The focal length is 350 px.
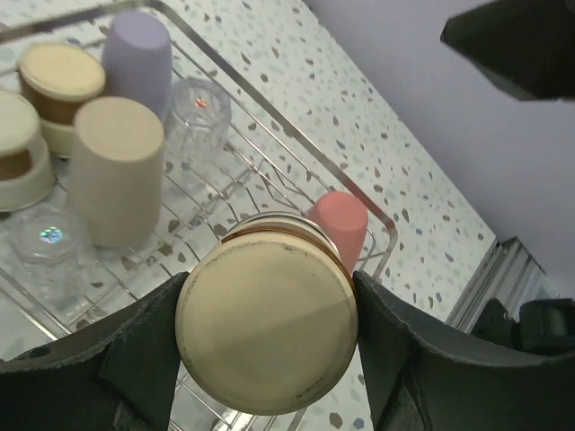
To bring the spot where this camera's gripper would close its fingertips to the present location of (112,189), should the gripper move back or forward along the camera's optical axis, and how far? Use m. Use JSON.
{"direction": "forward", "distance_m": 0.120}

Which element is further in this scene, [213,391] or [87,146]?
[87,146]

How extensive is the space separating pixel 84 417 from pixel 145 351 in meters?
0.03

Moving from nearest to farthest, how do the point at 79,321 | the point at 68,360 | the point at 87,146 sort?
1. the point at 68,360
2. the point at 87,146
3. the point at 79,321

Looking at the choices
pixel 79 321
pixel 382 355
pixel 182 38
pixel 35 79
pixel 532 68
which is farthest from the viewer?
pixel 182 38

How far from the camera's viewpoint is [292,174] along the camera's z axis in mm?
529

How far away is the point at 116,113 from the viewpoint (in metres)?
0.26

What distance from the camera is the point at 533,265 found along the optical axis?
2.373 ft

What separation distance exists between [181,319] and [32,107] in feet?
0.88

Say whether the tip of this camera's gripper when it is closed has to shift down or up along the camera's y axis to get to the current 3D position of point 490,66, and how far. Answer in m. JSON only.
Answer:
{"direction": "up", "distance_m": 0.111}

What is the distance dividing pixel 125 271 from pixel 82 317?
0.188ft

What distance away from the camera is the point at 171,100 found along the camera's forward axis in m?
0.34

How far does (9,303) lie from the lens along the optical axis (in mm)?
307

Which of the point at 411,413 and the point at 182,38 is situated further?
the point at 182,38

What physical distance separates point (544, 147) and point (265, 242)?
2.326ft

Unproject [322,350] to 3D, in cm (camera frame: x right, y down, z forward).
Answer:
(1.0, 4.5, 12.0)

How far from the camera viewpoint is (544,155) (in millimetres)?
639

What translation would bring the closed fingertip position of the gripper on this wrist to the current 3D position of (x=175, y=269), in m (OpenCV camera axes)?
(-0.122, 0.033, 0.239)

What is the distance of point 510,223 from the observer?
0.73m

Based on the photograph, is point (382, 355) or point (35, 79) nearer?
point (382, 355)

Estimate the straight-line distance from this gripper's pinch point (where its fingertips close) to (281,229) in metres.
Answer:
0.03

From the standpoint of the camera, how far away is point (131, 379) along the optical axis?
84 millimetres

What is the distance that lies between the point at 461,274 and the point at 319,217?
0.39 metres

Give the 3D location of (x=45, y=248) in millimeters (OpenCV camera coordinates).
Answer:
(-183, 22, 256)

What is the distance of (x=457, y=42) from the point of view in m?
0.19

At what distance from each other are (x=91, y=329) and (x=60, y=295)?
0.30m

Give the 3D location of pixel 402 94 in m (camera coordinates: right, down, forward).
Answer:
(0.239, -0.272, 0.765)
